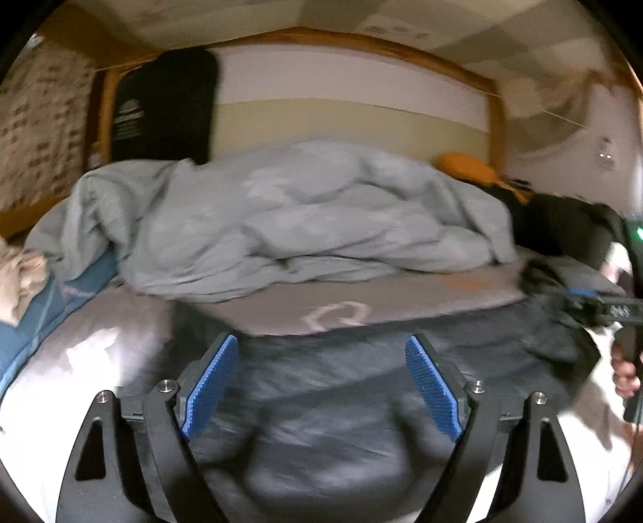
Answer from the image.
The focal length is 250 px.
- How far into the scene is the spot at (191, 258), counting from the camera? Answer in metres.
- 0.461 m
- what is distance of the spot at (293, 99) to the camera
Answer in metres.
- 0.864 m
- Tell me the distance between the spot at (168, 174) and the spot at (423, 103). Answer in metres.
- 1.165 m
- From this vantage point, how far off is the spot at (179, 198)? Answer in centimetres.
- 54.2 cm
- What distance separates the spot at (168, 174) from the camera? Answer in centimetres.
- 58.6 cm
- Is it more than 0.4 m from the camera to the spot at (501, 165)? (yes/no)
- Yes
